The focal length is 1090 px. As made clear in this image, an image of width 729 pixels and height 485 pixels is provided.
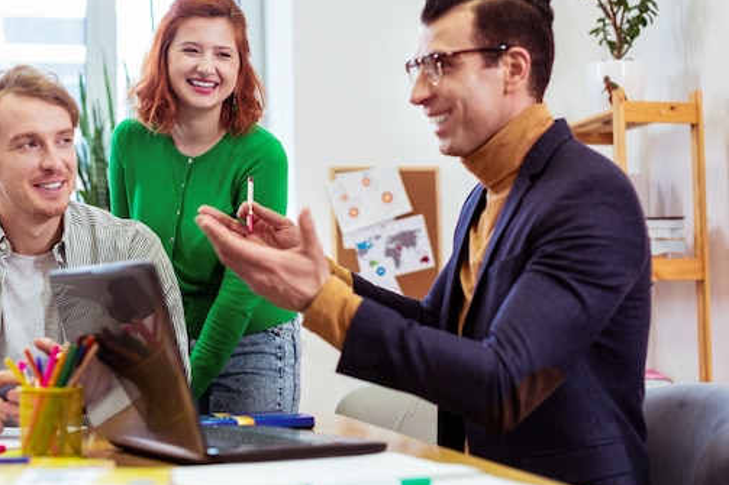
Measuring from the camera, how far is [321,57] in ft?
13.6

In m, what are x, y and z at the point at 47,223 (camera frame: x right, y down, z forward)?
(-0.59, -0.04, 2.04)

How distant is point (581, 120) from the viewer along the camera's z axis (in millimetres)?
3337

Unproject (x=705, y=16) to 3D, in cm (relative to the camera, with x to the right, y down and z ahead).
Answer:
(96, -64, 312)

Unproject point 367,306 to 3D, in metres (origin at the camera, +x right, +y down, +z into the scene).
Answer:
(0.00, 0.07, 1.29)

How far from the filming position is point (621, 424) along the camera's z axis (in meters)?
1.42

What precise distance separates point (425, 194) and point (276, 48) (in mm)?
862

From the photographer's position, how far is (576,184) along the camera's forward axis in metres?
1.45

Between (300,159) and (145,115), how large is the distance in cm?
169

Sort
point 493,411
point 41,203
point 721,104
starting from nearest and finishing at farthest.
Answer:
1. point 493,411
2. point 41,203
3. point 721,104

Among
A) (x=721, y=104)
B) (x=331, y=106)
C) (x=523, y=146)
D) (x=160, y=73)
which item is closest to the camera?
(x=523, y=146)

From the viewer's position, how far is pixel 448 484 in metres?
1.03

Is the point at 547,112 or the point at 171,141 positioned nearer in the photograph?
the point at 547,112

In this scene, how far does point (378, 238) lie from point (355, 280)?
2325mm

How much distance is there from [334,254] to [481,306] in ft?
8.51

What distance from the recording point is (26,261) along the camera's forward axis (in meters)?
2.01

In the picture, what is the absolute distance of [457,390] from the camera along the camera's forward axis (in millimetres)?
1279

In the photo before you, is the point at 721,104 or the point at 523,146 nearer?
the point at 523,146

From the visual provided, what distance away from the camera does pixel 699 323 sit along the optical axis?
120 inches

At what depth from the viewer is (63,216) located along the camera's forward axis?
2.06 m

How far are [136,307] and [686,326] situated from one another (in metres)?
2.37

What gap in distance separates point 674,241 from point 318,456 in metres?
2.13

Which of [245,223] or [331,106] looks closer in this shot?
[245,223]
